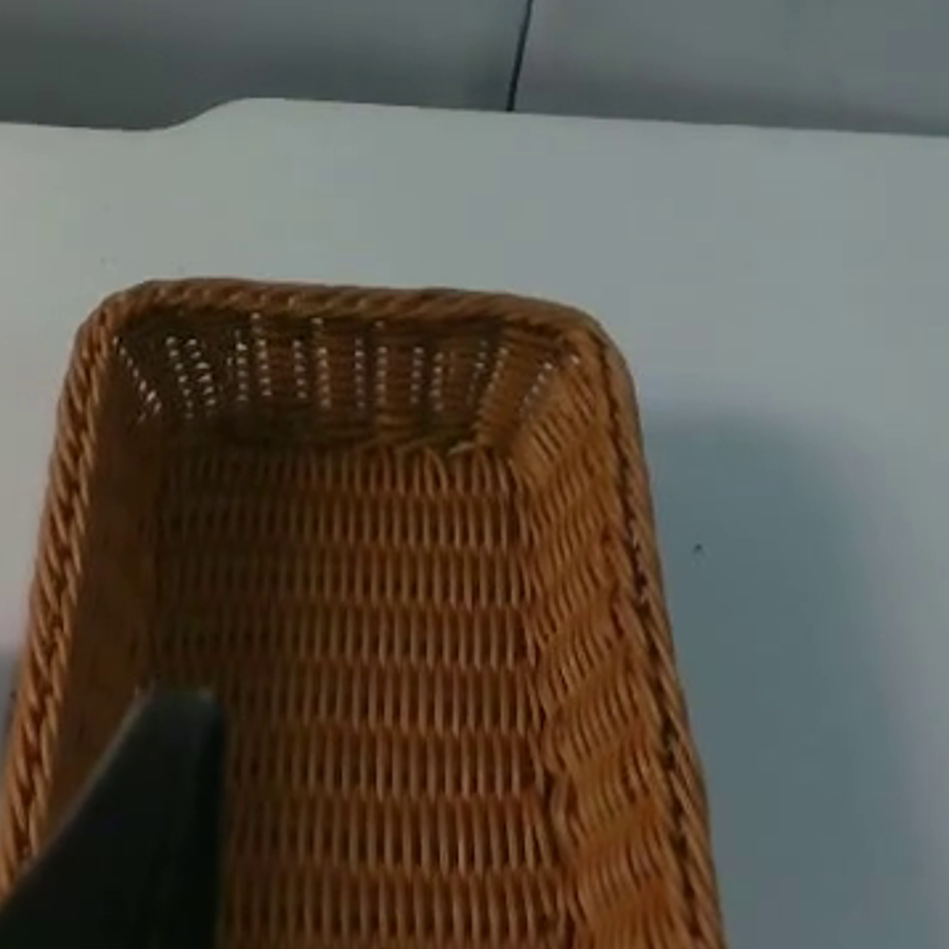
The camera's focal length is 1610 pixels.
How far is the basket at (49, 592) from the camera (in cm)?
50.4
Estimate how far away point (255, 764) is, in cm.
53.5
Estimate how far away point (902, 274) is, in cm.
70.8
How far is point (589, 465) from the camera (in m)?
0.568
